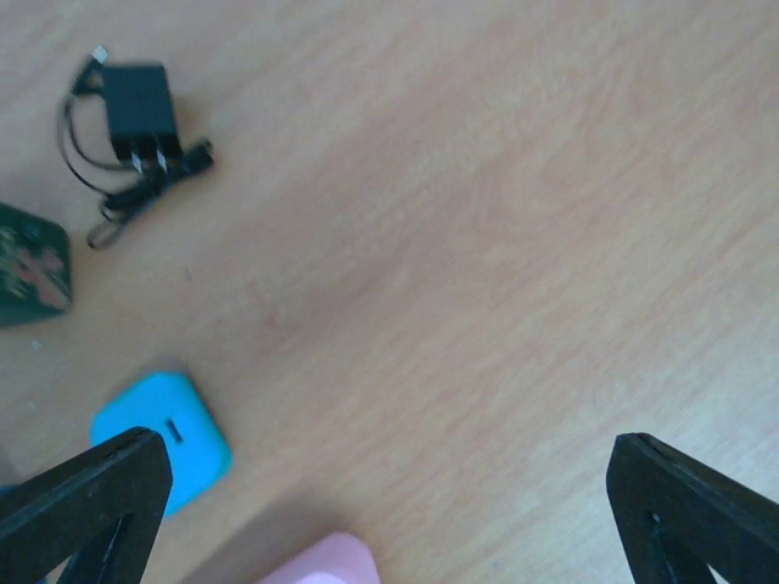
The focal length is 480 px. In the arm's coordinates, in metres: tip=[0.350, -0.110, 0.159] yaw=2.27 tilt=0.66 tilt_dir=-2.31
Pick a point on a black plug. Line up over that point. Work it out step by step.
Black plug: at (134, 104)
Spot straight below the gripper: (422, 414)
Offset right in the image ~ -0.154 m
Offset up in the image ~ 0.163 m
Image right, in the arm's axes = (cos(yaw), sin(yaw)) = (cos(2.27), sin(2.27)) = (-0.644, 0.765)
Image up, in the arm's axes = (-sin(yaw), cos(yaw)) = (-0.765, -0.644)
Move = offset right * image right + offset up * image up = -0.154 * (-0.644, 0.765) + 0.163 * (-0.765, -0.644) = (-0.026, -0.223) m
Target = tip + move = (0.350, -0.110) + (-0.026, -0.223) = (0.324, -0.333) m
Length of the move = sqrt((-0.026)**2 + (-0.223)**2) = 0.225 m
Lined up already (within 0.02 m)? 0.225 >= 0.02, so no
